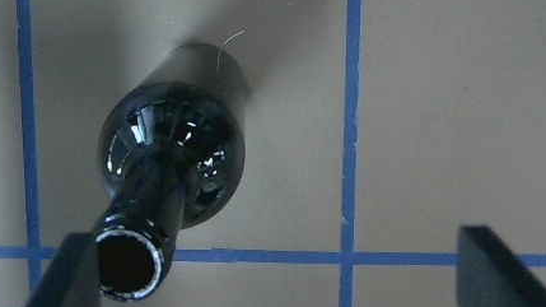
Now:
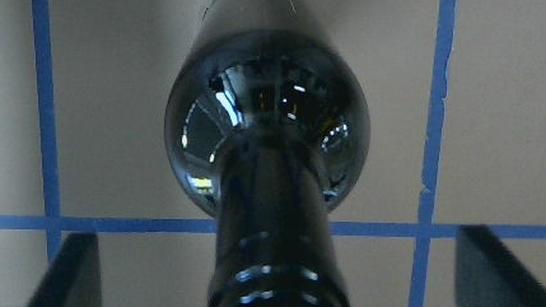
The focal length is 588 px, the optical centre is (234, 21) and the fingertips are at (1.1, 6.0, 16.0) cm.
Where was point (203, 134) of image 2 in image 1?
[121, 155]
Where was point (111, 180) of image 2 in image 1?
[82, 214]
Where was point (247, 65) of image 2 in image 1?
[156, 106]
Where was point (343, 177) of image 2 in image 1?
[217, 189]
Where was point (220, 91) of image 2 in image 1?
[135, 124]
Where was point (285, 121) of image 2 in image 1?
[175, 145]
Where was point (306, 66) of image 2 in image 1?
[199, 110]
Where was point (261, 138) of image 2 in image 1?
[154, 152]
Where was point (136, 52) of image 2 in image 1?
[102, 106]
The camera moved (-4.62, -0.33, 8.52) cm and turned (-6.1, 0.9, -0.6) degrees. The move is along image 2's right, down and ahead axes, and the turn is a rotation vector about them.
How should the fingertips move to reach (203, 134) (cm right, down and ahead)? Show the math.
Same point in image 1: (121, 155)
Lens distortion: small
Without the rotation = (121, 155) rotated by (6.1, -0.9, 0.6) degrees = (112, 90)
Disparity in x = 112 - 203 = -91 px
Pixels from centre = 112 - 234 = -122 px
Depth = (focal length * move right - pixels from centre * move ahead) / disparity = (588 * (-4.62) - (-122) * 8.52) / (-91) = (-2716.56 - (-1039.44)) / (-91) = -1677.12 / (-91) = 18.4 cm
Right of the camera = (x - centre x) * depth / focal length = (203 - 234) * 18.4 / 588 = -1.0 cm
Down from the camera = (y - centre y) * depth / focal length = (134 - 21) * 18.4 / 588 = 3.5 cm
From the fingertips = (right, down, depth) - fingertips = (-1.0, 3.5, 18.4) - (1.1, 6.0, 16.0) = (-2.1, -2.5, 2.4) cm
Between the fingers? no
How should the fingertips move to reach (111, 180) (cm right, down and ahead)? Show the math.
Same point in image 1: (82, 214)
Lens distortion: small
Without the rotation = (82, 214) rotated by (6.1, -0.9, 0.6) degrees = (75, 146)
Disparity in x = 75 - 111 = -36 px
Pixels from centre = 75 - 234 = -159 px
Depth = (focal length * move right - pixels from centre * move ahead) / disparity = (588 * (-4.62) - (-159) * 8.52) / (-36) = (-2716.56 - (-1354.68)) / (-36) = -1361.88 / (-36) = 37.8 cm
Right of the camera = (x - centre x) * depth / focal length = (111 - 234) * 37.8 / 588 = -7.9 cm
Down from the camera = (y - centre y) * depth / focal length = (180 - 21) * 37.8 / 588 = 10.2 cm
From the fingertips = (right, down, depth) - fingertips = (-7.9, 10.2, 37.8) - (1.1, 6.0, 16.0) = (-9.0, 4.2, 21.8) cm
Between the fingers? no
